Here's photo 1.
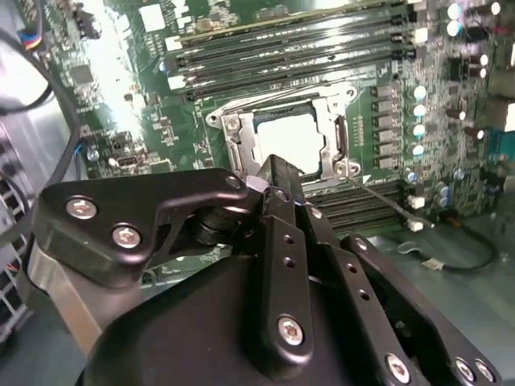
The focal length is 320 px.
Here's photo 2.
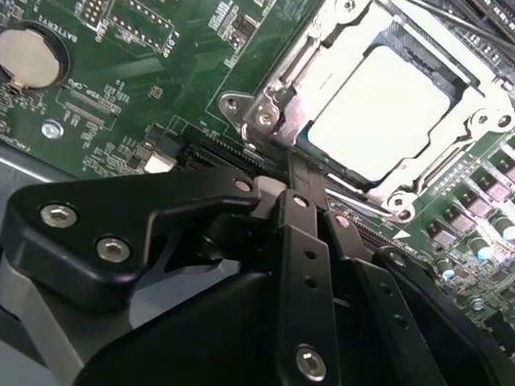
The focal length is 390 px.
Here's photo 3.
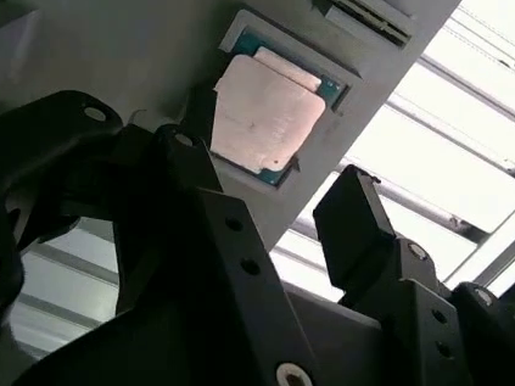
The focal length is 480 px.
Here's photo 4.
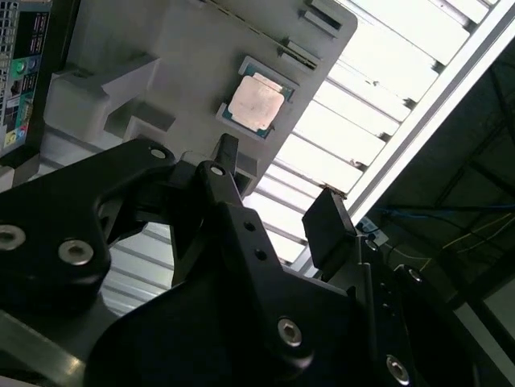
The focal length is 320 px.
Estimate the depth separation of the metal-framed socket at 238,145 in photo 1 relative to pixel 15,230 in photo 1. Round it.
~0.06 m
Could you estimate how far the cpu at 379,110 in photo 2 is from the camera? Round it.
~0.14 m
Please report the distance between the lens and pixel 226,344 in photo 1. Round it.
~0.06 m
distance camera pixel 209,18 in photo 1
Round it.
~0.19 m
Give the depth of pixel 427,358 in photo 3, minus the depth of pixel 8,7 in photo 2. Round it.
-0.05 m
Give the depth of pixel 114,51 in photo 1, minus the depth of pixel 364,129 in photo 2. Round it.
0.05 m
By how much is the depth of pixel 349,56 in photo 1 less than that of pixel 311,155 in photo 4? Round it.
0.13 m
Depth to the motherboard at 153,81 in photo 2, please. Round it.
~0.14 m
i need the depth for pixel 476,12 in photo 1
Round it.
~0.20 m
